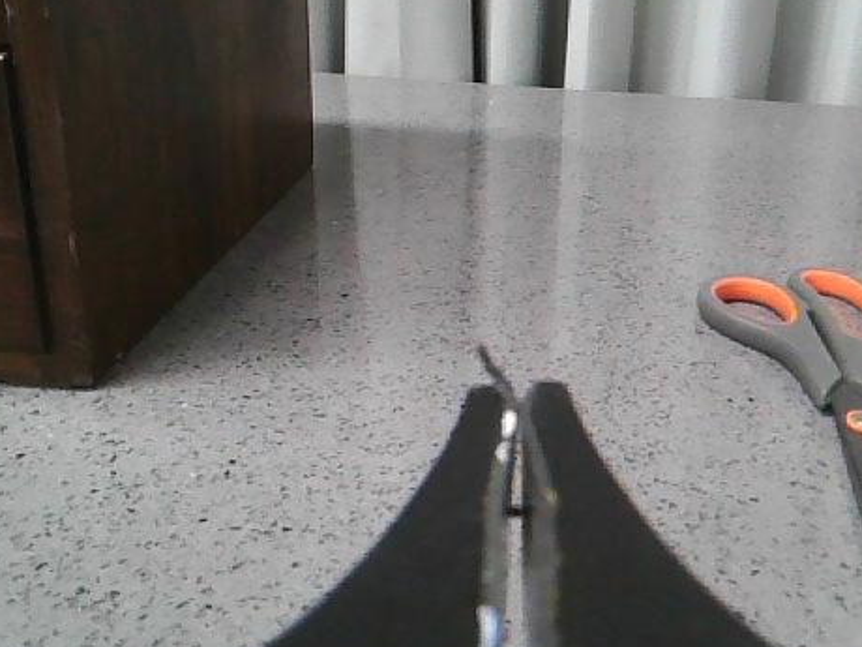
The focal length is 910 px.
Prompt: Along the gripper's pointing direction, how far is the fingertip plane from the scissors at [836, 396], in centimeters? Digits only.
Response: 17.1

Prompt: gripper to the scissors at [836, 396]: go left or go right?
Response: right

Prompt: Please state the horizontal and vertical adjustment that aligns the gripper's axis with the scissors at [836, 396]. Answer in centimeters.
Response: right 10.9, then down 10.3

